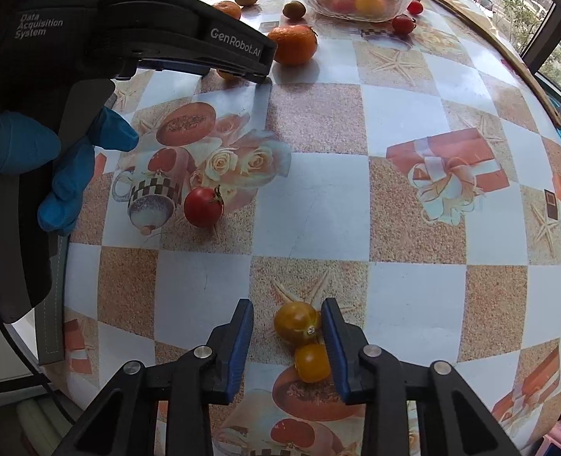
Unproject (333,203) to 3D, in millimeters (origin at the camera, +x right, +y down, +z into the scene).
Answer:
(30, -14, 134)

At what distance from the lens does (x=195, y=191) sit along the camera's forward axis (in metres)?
0.129

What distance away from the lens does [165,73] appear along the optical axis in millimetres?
186

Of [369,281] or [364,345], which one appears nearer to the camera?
[364,345]

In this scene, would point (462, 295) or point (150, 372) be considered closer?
point (150, 372)

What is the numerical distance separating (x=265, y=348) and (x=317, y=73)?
19.3 centimetres

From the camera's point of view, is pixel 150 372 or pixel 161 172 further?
pixel 161 172

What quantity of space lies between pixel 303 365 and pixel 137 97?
0.264m

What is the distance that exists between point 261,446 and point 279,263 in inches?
4.69

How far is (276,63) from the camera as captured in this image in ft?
0.537

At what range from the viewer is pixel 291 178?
141 millimetres

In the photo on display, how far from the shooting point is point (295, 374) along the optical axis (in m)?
0.117

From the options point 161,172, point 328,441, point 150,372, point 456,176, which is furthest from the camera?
point 161,172

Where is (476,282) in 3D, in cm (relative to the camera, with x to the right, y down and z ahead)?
(12.1, 3.1, 11.0)

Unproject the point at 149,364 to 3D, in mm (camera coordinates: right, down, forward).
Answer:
(-94, 94, 131)

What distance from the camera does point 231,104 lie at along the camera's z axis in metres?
0.160

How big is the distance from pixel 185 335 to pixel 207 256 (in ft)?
0.173

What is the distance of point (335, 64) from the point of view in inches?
6.13

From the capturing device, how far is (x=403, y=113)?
0.139 metres

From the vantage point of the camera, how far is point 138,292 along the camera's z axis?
0.469ft

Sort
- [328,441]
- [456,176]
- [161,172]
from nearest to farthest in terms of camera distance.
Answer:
[328,441] < [456,176] < [161,172]

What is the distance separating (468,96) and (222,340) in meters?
0.244

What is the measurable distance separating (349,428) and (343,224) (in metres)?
0.124
